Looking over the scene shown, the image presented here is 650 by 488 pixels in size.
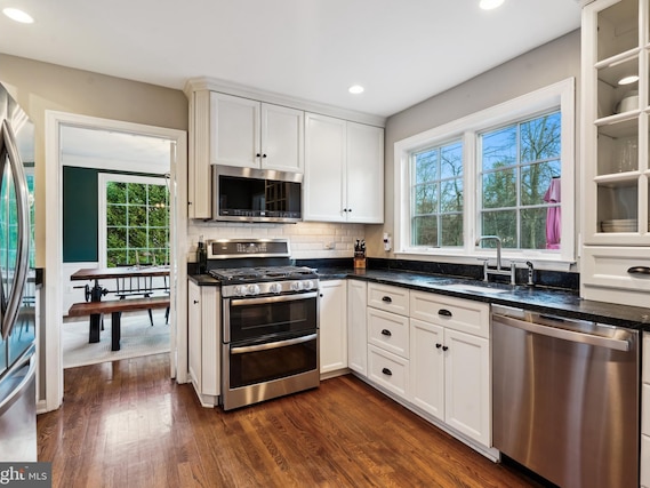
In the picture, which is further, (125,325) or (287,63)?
(125,325)

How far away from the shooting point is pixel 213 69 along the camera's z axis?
2691 mm

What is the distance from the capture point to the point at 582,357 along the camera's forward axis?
1.48 m

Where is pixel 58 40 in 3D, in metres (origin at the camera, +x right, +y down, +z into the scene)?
(-1.70, -1.30, 2.33)

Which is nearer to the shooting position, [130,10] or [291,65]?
[130,10]

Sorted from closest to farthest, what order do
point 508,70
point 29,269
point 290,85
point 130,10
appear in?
point 29,269
point 130,10
point 508,70
point 290,85

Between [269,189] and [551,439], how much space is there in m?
2.60

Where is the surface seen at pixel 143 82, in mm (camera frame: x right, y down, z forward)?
(-1469, -1308, 2931)

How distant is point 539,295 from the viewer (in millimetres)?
1930

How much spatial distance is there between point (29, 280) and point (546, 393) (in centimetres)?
226

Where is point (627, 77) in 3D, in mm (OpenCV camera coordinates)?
(1491, -820, 1681)

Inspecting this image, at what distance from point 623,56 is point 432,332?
1.76 m

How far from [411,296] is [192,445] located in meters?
1.65

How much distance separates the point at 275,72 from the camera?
274cm

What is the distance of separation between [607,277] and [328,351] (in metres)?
2.07

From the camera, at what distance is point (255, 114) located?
3.08m

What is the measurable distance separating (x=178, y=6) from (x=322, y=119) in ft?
5.41

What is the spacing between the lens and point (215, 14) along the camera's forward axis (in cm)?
203

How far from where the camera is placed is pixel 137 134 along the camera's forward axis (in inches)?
116

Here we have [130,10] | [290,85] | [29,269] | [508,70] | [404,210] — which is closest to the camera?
[29,269]

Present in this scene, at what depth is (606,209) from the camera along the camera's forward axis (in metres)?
1.76

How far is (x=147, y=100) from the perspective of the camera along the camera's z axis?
2.95 meters

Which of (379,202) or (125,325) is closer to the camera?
(379,202)
